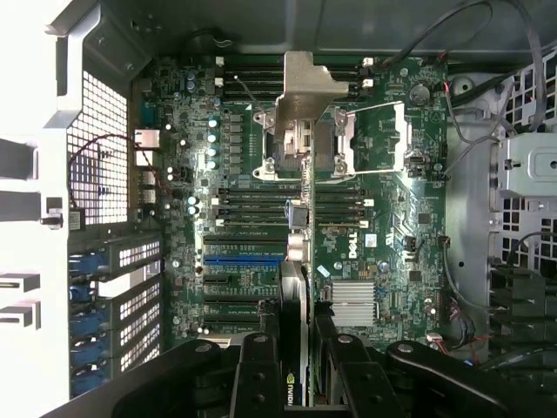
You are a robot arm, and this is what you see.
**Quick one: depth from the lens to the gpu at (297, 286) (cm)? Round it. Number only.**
15

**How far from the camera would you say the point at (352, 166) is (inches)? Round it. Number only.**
13

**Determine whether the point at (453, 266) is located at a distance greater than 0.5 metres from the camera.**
no

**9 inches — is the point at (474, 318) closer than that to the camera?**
no

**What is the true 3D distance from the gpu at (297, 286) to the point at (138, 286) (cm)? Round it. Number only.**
19

